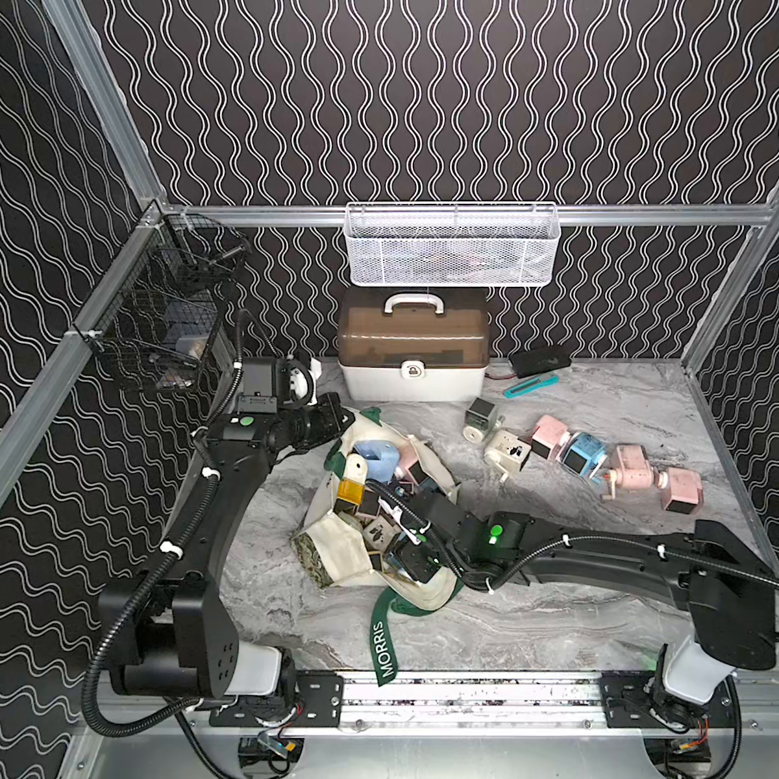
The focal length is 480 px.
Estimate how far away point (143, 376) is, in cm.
91.0
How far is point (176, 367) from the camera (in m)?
0.809
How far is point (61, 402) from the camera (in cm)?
66.8
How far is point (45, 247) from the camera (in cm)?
67.4
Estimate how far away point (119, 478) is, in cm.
84.3
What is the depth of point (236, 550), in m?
0.911
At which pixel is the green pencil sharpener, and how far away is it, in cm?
(480, 416), 101.5 cm
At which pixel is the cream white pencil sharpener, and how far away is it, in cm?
(505, 452), 100.3 cm
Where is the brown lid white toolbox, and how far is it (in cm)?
(410, 344), 108.6 cm
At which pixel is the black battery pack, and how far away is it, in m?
(533, 362), 1.201 m
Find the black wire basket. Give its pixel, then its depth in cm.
(154, 326), 95.3 cm
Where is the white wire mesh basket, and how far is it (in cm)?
(485, 243), 103.5 cm
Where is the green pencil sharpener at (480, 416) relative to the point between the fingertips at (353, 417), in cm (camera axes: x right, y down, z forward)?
23.6, -0.1, 18.1
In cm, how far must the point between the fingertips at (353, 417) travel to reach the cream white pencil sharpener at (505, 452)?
34.0
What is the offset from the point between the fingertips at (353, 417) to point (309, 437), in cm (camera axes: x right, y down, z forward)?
-4.6, 2.8, -11.6
